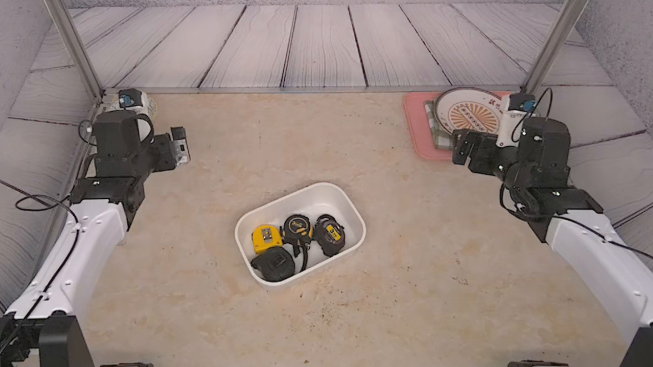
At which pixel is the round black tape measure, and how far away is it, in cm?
(298, 230), 93.0 cm
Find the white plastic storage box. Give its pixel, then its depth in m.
(324, 198), 0.968 m
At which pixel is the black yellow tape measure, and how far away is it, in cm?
(330, 236), 91.8 cm
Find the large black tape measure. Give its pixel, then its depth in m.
(276, 263), 0.879 m
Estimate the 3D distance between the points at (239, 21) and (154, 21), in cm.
20.6
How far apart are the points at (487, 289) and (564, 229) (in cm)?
37.9
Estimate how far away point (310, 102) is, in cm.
122.5
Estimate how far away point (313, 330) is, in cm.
84.0
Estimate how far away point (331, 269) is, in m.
0.914
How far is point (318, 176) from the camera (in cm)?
107.1
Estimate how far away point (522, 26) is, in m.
1.136
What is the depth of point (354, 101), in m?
1.220
